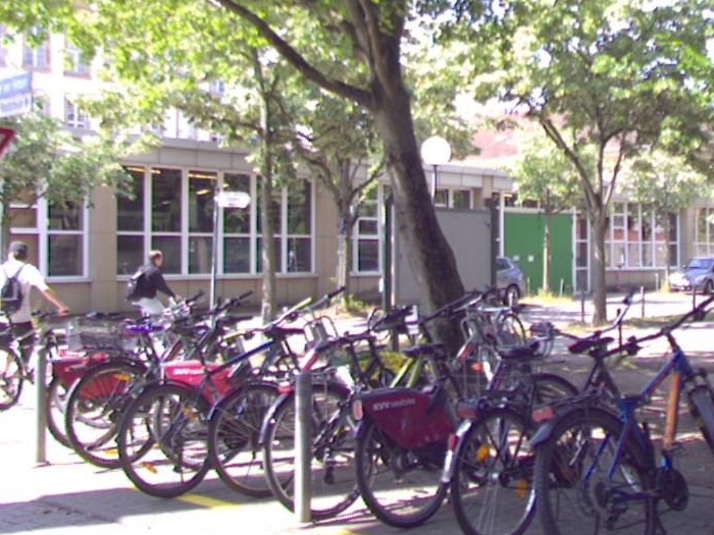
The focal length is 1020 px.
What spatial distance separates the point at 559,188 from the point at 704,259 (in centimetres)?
1874

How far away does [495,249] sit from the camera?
14.0 metres

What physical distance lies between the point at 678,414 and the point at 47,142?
1702 centimetres

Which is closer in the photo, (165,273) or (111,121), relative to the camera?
(111,121)

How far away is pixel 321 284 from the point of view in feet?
107

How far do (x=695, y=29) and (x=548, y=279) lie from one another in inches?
549

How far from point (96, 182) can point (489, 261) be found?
1188 cm

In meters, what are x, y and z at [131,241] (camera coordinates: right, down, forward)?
(-6.03, -0.73, 28.65)

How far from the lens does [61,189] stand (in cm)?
2259

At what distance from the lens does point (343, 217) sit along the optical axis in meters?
28.8

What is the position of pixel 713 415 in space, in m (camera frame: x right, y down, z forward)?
(3.24, 1.31, 8.97)

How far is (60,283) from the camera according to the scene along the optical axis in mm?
27517

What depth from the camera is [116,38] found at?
1367 centimetres

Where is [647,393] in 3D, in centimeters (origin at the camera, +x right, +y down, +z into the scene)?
(313, 133, 1070)

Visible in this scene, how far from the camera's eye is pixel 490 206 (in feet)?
46.2

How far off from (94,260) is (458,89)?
34.9 feet

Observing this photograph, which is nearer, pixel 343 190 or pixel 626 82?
pixel 626 82

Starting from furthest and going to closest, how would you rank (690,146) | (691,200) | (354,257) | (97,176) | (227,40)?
(691,200)
(354,257)
(97,176)
(690,146)
(227,40)

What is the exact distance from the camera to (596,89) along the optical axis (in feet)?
68.7

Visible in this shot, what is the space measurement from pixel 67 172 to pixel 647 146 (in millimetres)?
13302

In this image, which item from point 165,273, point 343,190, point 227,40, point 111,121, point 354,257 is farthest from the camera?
point 354,257

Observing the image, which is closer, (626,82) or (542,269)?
(626,82)

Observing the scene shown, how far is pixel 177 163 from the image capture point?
29.0m
